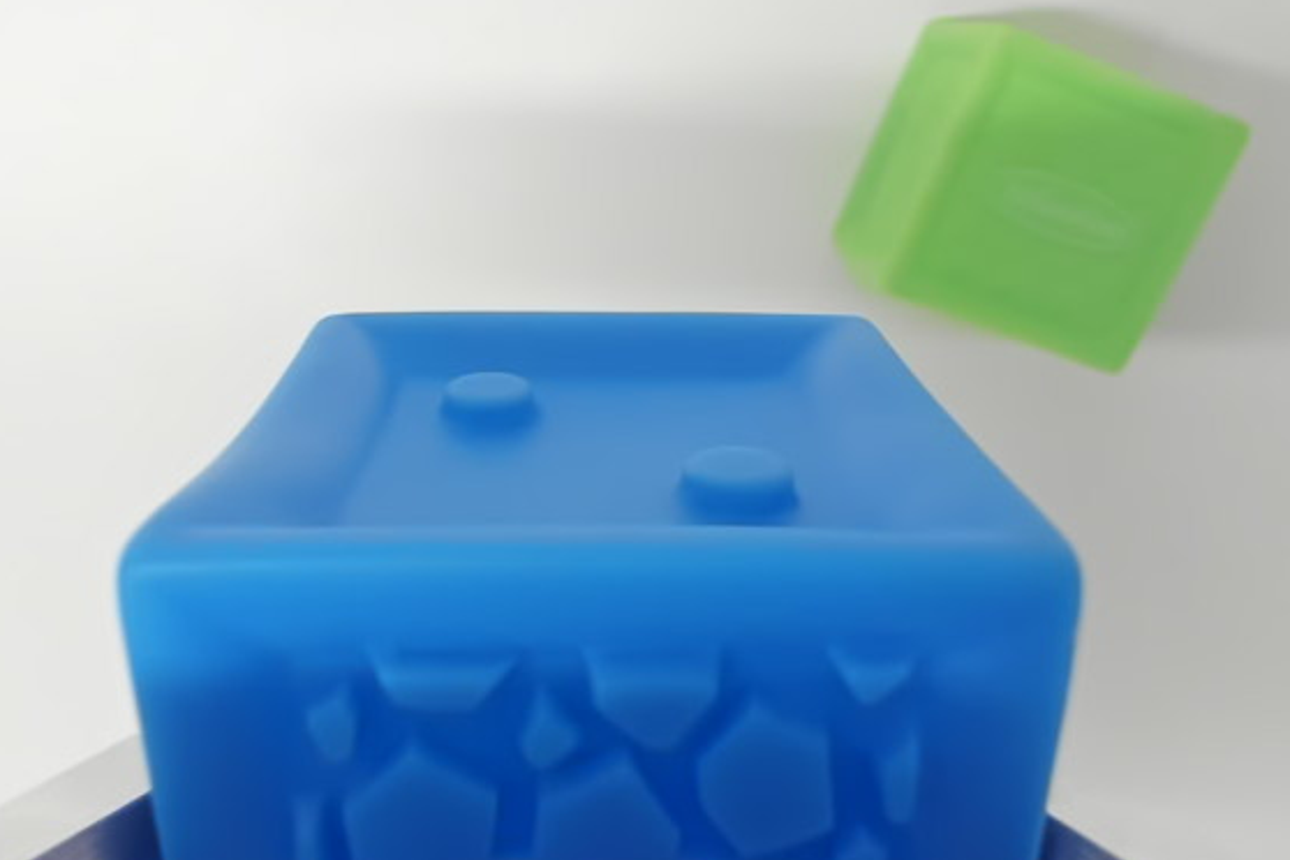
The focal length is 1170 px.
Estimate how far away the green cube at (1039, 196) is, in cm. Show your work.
True size ~ 7.0 cm
Endpoints: (882, 129), (1184, 258)
Size in the image = sqrt((1184 - 882)**2 + (258 - 129)**2) = 328 px
Distance = focal length * true size / size in the image = 1170 * 7.0 / 328 = 25.0 cm
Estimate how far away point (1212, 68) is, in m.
0.28
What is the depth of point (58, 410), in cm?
29.8
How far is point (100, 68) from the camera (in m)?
0.28
